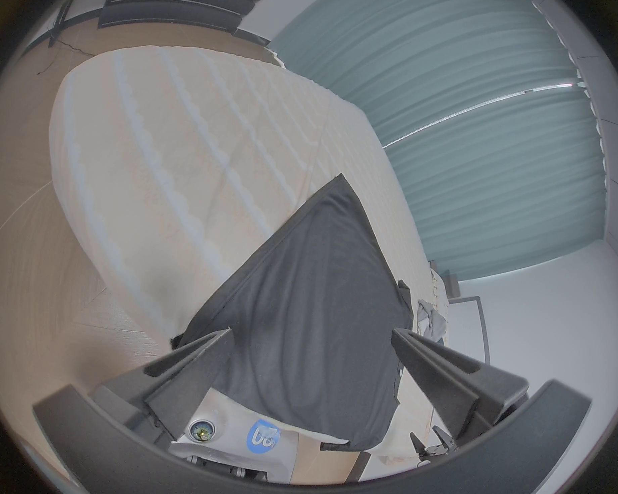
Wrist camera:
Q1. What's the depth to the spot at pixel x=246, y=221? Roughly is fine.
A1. 8 inches

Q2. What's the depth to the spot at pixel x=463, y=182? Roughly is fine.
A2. 45 inches

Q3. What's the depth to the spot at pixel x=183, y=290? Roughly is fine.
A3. 5 inches

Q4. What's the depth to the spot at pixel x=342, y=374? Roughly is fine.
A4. 10 inches

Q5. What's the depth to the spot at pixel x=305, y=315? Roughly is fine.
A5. 9 inches

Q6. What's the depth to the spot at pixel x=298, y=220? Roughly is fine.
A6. 10 inches

